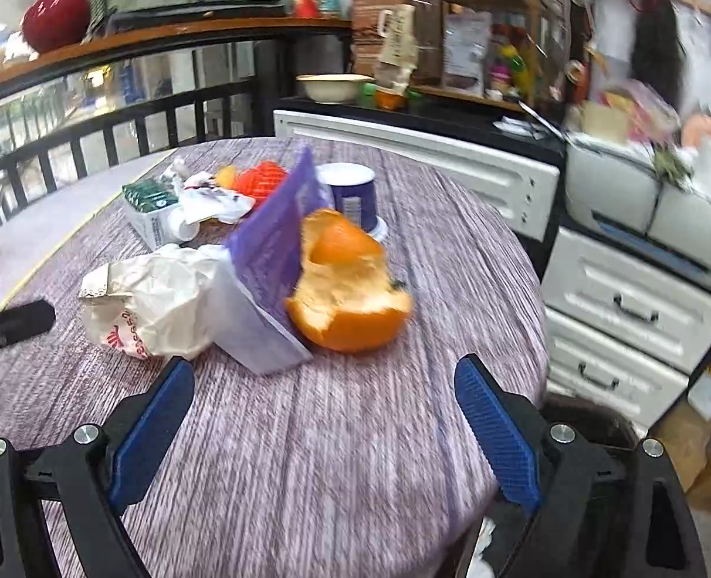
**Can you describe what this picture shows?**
A gripper with two fingers reaches over a round table holding orange peel, crumpled paper and other litter, with white drawers and a cluttered counter behind it.

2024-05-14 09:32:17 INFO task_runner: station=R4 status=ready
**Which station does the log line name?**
Station R4

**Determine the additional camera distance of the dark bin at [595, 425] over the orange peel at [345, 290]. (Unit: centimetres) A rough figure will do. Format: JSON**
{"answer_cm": 14}

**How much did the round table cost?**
The photo can't tell me what the table cost.

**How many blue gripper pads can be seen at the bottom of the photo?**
There are two blue gripper pads.

